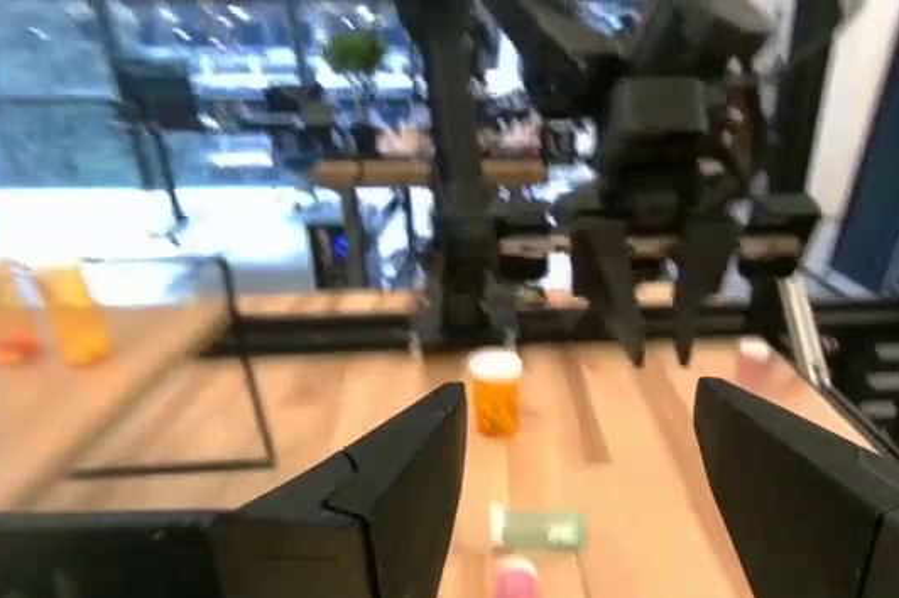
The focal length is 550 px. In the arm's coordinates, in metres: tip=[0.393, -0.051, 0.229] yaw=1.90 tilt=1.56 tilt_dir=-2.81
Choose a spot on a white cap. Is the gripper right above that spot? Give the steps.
White cap: at (495, 364)
Where the gripper would land: below the picture
Gap right in the picture ≈ -0.041 m
Gap up in the picture ≈ 0.336 m
Picture right, in the arm's axes = (cos(yaw), sin(yaw)) = (cos(1.90), sin(1.90)) = (-0.323, 0.946)
Picture up, in the arm's axes = (-sin(yaw), cos(yaw)) = (-0.946, -0.323)
Move = gap right × picture right + gap up × picture up = -0.041 × (-0.323, 0.946) + 0.336 × (-0.946, -0.323) = (-0.305, -0.147) m
Target = tip + move = (0.393, -0.051) + (-0.305, -0.147) = (0.088, -0.198) m
Distance to move = √((-0.305)² + (-0.147)²) = 0.339 m
Lined up (within 0.02 m)? 0.339 ≥ 0.02, so no
